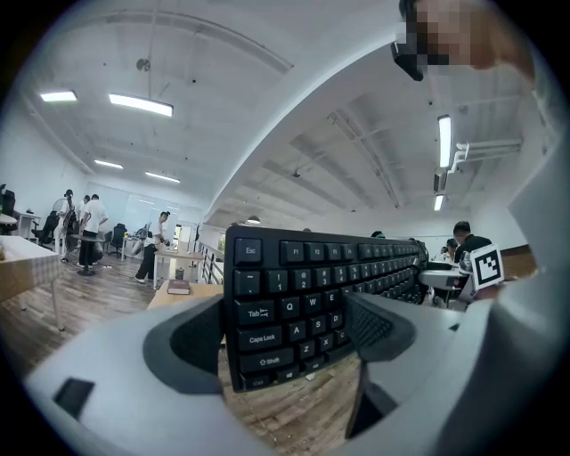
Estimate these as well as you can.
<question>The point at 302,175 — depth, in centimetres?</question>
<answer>The camera is 433.7 cm from the point at 302,175.</answer>
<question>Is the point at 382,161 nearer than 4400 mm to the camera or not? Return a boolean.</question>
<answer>True</answer>
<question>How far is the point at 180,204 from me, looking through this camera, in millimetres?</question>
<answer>Maybe 4645 mm.</answer>
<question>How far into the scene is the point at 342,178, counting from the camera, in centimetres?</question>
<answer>375.6 cm from the camera.</answer>
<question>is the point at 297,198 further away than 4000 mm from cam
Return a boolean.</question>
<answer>True</answer>
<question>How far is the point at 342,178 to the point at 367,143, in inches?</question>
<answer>Best guess: 63.9 in.</answer>
